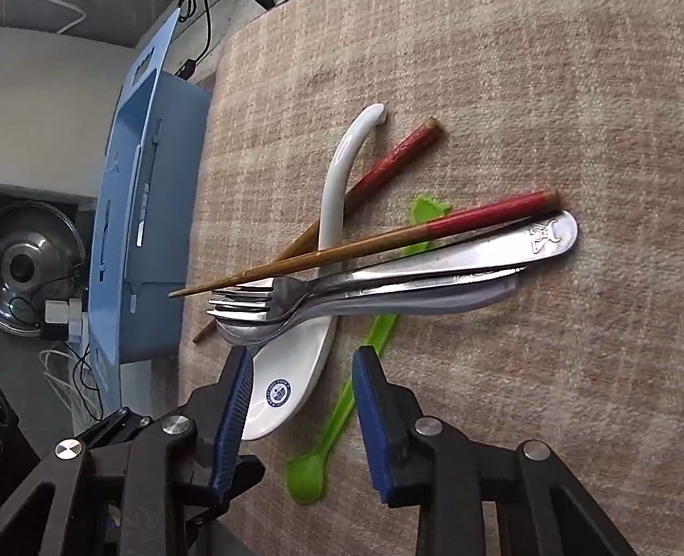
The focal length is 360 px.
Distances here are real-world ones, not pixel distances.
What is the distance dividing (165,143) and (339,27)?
0.165m

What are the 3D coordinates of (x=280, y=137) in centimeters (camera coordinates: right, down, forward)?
(-3.4, -8.1, 19.7)

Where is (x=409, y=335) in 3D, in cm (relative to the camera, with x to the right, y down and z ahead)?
(2.7, 2.3, 14.2)

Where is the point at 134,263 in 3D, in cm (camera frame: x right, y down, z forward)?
(-15.7, -1.0, 24.6)

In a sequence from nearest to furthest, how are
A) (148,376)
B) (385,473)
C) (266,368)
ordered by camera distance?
(385,473) → (266,368) → (148,376)

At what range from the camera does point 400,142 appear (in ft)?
0.474

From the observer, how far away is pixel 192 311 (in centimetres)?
25.8

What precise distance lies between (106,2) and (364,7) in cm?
46.5

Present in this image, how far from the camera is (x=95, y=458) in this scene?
0.063 metres

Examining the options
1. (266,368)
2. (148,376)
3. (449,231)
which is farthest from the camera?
(148,376)

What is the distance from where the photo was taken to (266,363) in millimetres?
181

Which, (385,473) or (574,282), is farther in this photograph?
(574,282)

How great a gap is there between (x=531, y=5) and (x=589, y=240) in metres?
0.094

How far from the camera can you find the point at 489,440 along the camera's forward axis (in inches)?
4.52

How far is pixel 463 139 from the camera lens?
4.93 inches

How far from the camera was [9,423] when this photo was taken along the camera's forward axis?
0.118 metres

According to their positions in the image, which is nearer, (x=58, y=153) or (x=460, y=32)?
(x=460, y=32)

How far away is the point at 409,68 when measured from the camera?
14.0cm

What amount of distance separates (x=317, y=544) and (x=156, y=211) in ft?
0.852

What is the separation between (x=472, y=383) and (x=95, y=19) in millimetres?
660

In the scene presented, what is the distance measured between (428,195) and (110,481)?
5.42 inches

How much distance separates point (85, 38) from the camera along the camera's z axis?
1.323ft

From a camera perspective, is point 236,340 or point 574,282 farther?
point 236,340
